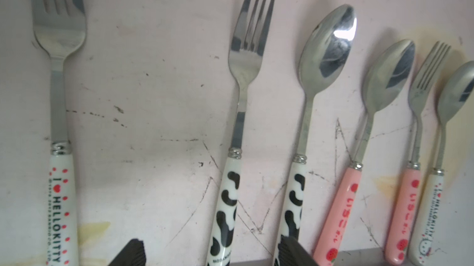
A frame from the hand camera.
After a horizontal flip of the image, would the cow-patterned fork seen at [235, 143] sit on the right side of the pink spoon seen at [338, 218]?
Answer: yes
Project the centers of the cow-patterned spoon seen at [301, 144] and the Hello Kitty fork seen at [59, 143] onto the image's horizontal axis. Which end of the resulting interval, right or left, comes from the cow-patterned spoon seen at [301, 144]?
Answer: right
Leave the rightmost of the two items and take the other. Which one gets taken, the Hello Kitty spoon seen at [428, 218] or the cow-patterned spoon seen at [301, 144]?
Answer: the cow-patterned spoon
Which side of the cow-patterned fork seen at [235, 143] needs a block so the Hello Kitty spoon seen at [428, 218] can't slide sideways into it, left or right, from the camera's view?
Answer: right
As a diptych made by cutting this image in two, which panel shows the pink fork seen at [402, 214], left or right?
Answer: right
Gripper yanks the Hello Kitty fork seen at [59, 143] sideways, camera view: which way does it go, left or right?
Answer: right
